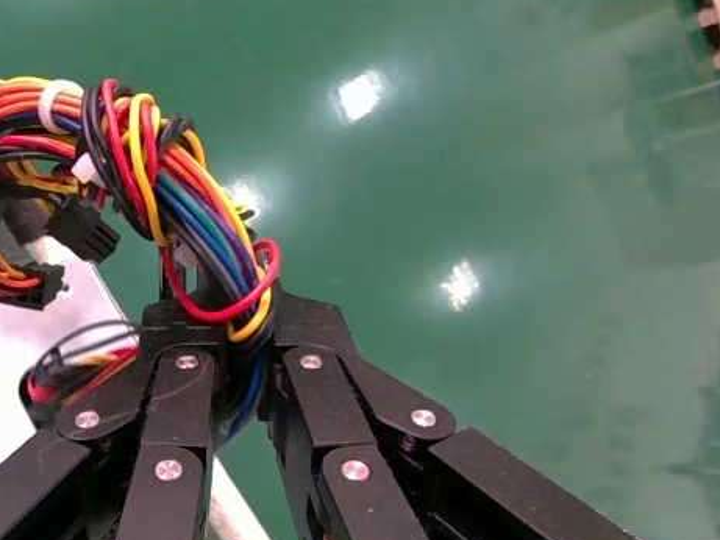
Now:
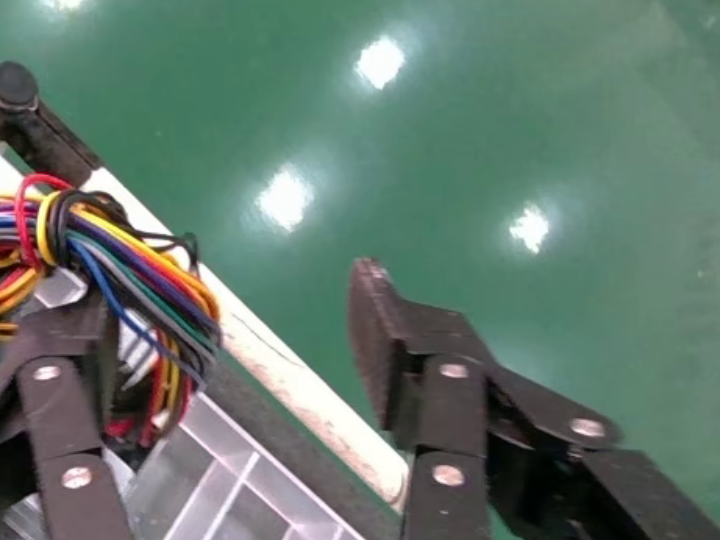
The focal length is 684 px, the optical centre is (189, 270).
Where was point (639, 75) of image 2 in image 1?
[586, 175]
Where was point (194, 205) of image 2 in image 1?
hidden
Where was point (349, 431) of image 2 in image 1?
[226, 501]
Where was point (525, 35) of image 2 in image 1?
[495, 111]
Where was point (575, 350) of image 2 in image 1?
[464, 417]
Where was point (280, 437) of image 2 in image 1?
hidden
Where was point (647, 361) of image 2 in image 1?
[524, 440]
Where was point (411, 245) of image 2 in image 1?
[341, 287]
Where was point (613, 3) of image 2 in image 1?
[580, 101]
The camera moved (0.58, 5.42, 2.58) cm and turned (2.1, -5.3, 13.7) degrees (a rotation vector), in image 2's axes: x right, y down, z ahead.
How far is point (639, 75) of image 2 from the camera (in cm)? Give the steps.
Same point in image 1: (586, 175)
Lens distortion: small
With the camera's turn undone = (586, 175) rotated by (-2.1, 5.3, -13.7) degrees = (638, 92)
Disparity in y = 92 - 75 = 17 px
Pixels from centre = 92 - 270 = -178 px
Depth = (focal length * move down - pixels from centre * move ahead) / disparity = (684 * 5.42 - (-178) * 2.58) / 17 = (3707.28 - (-459.24)) / 17 = 4166.52 / 17 = 245.1 cm
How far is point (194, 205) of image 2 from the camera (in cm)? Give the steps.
Same point in image 1: hidden, so can't triangulate
Depth by eye: about 139.5 cm
